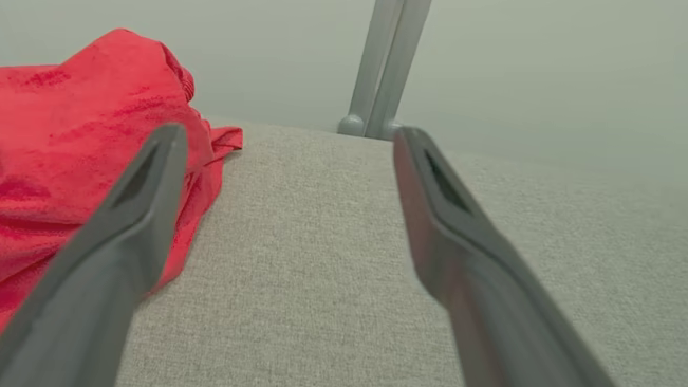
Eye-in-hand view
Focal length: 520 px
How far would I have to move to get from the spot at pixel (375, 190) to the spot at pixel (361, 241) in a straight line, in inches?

2.7 in

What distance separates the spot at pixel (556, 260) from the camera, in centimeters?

38.8 cm

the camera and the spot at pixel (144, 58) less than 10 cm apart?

no

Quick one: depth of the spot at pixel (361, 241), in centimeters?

35.5 cm

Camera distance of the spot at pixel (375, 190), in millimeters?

413 mm

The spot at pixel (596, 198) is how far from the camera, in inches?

19.5 in

